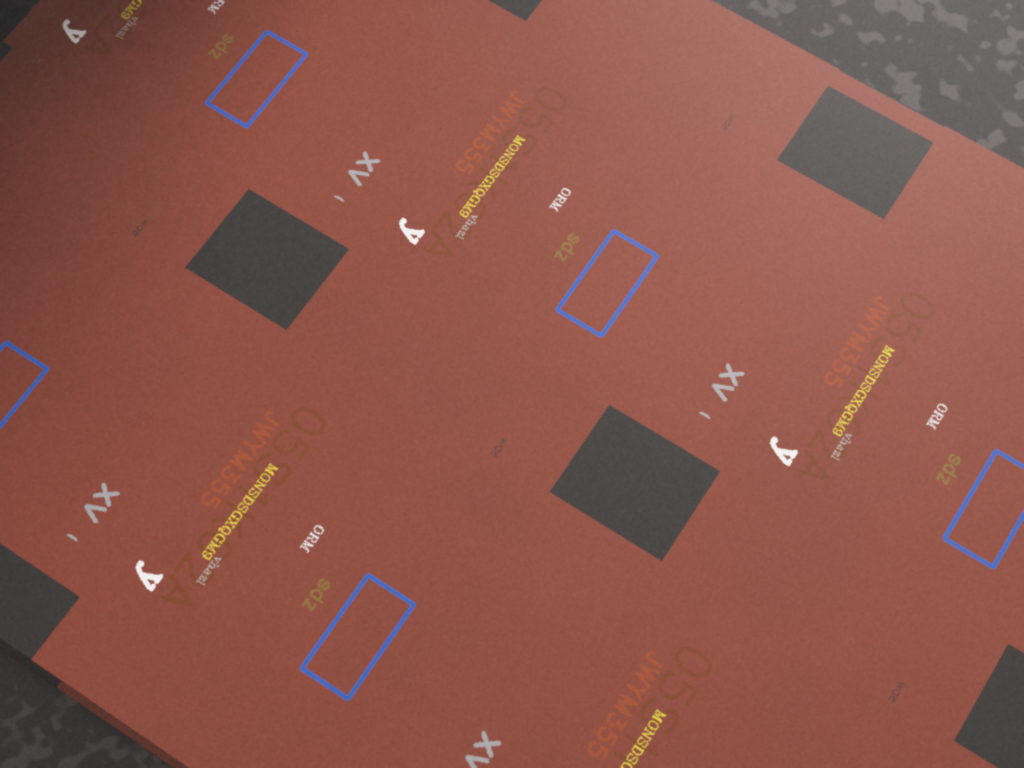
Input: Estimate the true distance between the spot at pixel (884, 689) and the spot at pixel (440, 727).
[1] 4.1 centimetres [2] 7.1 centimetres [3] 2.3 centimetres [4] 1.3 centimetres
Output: 2
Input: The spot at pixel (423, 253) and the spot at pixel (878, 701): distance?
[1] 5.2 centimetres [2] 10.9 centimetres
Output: 2
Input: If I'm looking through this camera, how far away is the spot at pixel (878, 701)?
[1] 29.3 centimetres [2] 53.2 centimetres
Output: 1
